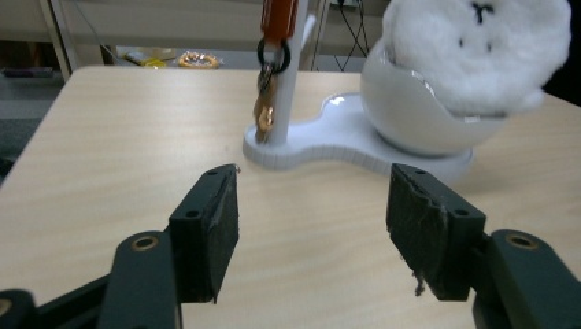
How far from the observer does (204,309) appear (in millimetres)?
150

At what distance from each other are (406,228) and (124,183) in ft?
0.647

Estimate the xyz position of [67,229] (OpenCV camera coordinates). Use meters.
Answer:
(-0.131, 0.039, 0.174)

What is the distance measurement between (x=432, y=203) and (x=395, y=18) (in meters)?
0.200

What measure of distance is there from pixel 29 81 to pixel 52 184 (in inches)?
76.35

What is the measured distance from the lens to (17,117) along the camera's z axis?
4.363 ft

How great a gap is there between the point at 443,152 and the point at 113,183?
270mm

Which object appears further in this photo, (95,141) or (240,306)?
(95,141)

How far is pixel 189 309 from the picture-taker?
14.8 centimetres

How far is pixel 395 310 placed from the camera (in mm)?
166

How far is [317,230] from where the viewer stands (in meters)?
0.205

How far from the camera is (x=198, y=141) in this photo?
0.886ft

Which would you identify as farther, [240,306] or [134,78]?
[134,78]

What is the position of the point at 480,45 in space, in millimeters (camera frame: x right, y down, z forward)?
(154, -95, 237)

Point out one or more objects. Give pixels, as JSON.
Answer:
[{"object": "black ring", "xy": [287, 56]}]

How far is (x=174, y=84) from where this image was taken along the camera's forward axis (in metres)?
0.365

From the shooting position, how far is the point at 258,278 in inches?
6.63
